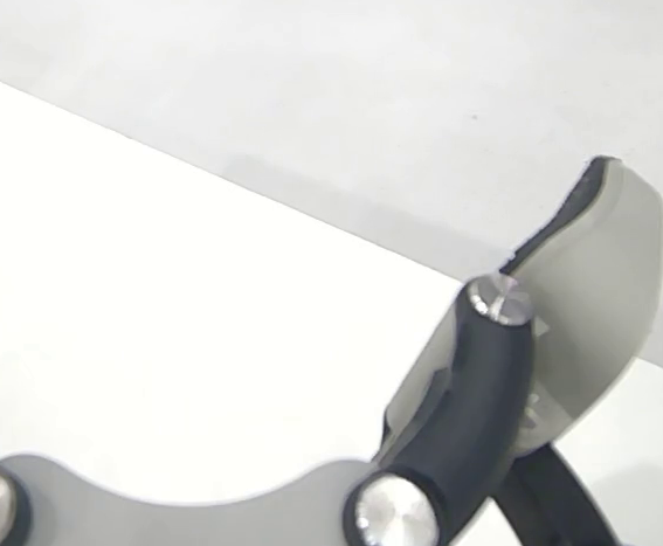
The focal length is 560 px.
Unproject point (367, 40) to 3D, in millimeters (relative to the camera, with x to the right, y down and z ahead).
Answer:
(92, -534, 1247)

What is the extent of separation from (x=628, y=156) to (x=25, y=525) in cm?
105.1

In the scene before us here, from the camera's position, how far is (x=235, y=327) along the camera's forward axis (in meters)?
0.36

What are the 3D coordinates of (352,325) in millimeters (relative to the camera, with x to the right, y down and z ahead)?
(10, 27, 331)

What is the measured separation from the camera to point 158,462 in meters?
0.34

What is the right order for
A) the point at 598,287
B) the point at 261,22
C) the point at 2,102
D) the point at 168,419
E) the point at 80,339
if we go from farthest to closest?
the point at 261,22
the point at 2,102
the point at 80,339
the point at 168,419
the point at 598,287

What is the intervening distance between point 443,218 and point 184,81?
813 millimetres

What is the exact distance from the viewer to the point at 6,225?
0.48m

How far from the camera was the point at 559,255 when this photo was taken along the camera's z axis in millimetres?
87

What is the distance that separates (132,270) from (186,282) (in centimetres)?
5.2

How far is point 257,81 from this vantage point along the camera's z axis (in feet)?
4.32

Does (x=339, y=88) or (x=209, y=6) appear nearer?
(x=339, y=88)

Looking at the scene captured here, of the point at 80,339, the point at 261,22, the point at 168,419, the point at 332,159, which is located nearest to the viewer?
the point at 168,419

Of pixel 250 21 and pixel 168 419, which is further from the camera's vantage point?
pixel 250 21

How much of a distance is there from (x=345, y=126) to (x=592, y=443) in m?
0.98

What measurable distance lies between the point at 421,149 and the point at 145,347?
829 mm

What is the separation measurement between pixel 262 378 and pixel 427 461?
27.4 cm

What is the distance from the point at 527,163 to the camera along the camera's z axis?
101.1 cm

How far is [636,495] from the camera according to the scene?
26.3 cm

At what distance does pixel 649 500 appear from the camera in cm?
26.1

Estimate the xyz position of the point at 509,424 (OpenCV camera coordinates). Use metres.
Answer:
(0.020, 0.017, 0.075)

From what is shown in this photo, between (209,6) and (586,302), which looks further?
(209,6)

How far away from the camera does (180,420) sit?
0.35m
